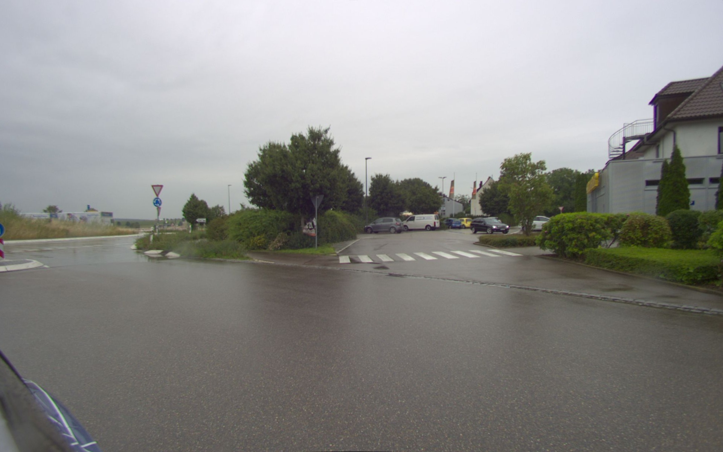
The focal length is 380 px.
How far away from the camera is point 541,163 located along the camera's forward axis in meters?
18.0

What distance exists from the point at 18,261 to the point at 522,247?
825 inches

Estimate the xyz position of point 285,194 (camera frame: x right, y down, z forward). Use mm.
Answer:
(-3650, -1513, 19422)

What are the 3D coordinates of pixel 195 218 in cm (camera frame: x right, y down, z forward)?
(-2970, -119, 6956)

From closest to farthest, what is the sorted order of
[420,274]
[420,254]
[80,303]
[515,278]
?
1. [80,303]
2. [515,278]
3. [420,274]
4. [420,254]

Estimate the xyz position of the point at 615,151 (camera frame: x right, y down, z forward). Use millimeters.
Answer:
(18684, -5133, 27088)

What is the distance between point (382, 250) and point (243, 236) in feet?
29.9

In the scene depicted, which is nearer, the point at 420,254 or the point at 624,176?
the point at 420,254

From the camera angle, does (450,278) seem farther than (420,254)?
No

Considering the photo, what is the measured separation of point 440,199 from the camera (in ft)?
172

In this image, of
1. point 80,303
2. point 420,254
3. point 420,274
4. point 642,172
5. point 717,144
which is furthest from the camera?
point 717,144

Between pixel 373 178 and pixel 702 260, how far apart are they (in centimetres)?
3906

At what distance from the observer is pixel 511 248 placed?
16.4 meters

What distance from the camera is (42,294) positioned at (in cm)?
874

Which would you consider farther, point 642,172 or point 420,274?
point 642,172

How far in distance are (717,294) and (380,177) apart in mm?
39853

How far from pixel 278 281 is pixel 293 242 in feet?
35.2

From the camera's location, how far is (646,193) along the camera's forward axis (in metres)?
18.3

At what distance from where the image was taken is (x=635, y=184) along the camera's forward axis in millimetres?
18514

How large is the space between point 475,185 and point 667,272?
70.1 m

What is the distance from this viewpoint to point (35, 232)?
31.0 metres

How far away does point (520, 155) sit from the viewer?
17447 millimetres

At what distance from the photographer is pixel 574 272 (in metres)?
11.8
